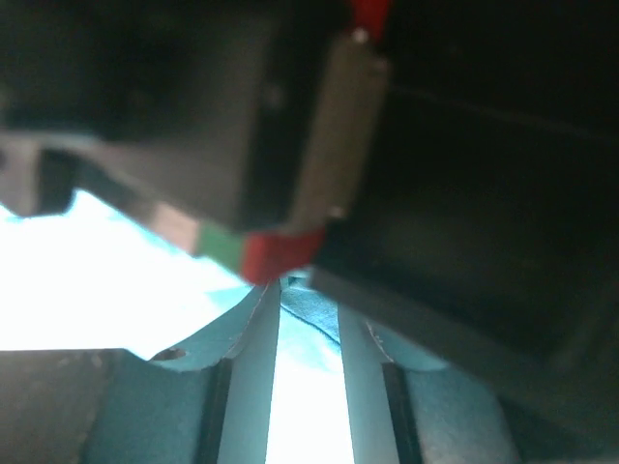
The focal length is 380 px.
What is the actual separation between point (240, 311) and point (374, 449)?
0.158 ft

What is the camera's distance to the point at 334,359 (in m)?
0.168

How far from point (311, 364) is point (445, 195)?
0.501 ft

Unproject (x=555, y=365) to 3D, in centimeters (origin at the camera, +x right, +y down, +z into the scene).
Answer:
(2.0, 1.1, 3.1)

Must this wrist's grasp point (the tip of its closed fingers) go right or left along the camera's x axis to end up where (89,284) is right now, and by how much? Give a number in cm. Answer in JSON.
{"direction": "left", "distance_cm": 10.0}

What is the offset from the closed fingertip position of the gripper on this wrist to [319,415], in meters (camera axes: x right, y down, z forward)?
(0.005, 0.067, 0.025)

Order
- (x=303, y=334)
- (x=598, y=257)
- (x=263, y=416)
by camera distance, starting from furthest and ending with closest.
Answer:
1. (x=303, y=334)
2. (x=263, y=416)
3. (x=598, y=257)

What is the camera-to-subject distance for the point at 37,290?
0.170m

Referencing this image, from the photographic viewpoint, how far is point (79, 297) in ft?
0.559

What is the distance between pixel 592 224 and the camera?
0.089 feet

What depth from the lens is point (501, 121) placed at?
29 mm

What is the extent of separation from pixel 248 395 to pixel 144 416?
0.038m

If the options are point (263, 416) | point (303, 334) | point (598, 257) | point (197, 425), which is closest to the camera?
point (598, 257)

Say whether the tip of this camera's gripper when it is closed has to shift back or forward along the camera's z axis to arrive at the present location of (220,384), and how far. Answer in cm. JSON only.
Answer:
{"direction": "back", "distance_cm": 9.7}

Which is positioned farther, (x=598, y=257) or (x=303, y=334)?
(x=303, y=334)

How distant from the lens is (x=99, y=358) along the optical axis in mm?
32

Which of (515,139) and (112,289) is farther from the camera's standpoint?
(112,289)

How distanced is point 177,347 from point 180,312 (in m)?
0.098

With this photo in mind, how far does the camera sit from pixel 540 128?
0.028 m

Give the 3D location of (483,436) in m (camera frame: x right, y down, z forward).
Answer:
(0.014, 0.017, 0.031)

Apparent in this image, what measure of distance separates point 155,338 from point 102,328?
2.5 centimetres

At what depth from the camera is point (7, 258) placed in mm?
169

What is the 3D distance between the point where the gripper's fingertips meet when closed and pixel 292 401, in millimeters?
66

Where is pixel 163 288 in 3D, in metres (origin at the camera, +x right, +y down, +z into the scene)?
(-0.067, 0.025, 0.168)

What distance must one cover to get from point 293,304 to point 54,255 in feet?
0.365

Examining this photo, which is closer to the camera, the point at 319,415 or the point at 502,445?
the point at 502,445

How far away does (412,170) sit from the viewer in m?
0.031
